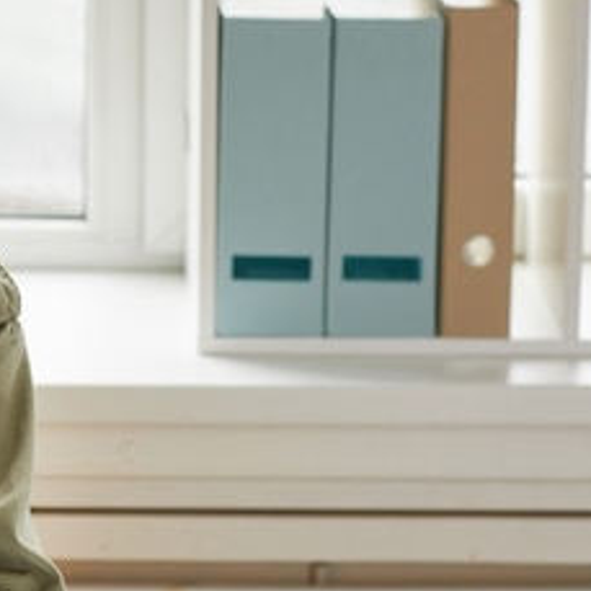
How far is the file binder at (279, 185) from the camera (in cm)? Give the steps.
Edge pixels: (275, 0), (269, 337)
Physical span: about 33.1 cm
Span in pixels = sqrt((275 - 269)^2 + (337 - 0)^2) = 337 px
Focal length: about 3420 px
Distance = focal length * physical span / span in pixels = 3420 * 33.1 / 337 = 335.9 cm
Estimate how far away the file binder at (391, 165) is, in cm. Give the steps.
Edge pixels: (387, 0), (385, 337)
Physical span: about 33.3 cm
Span in pixels = sqrt((387 - 385)^2 + (337 - 0)^2) = 337 px
Distance = focal length * physical span / span in pixels = 3420 * 33.3 / 337 = 337.9 cm
